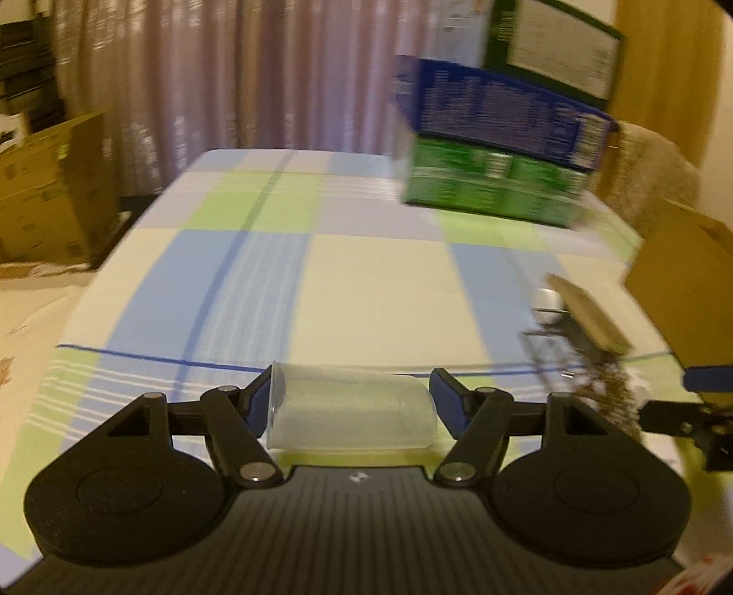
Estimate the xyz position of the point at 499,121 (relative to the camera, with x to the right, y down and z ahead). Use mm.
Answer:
(166, -201, 346)

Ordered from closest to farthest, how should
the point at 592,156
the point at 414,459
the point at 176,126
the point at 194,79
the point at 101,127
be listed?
the point at 414,459 < the point at 592,156 < the point at 101,127 < the point at 194,79 < the point at 176,126

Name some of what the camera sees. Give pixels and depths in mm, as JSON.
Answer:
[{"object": "cup", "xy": [351, 414], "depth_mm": 133}]

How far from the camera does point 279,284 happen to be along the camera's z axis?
285 mm

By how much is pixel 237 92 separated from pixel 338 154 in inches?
34.73

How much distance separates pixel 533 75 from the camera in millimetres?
307

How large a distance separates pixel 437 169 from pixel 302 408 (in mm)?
345

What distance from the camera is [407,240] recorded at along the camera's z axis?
360mm

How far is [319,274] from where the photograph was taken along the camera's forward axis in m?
0.30

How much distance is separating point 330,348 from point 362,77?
1247mm

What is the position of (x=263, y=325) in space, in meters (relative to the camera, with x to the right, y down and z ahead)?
(-0.072, 0.026, 0.249)

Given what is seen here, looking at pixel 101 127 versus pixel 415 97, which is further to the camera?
pixel 101 127

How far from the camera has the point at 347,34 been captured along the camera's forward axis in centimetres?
102.4

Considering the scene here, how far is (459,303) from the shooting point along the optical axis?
0.952ft

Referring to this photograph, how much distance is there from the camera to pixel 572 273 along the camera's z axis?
1.151ft

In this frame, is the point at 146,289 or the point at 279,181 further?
the point at 279,181

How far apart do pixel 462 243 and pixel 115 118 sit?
5.126 feet

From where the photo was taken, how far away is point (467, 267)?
33.5 centimetres
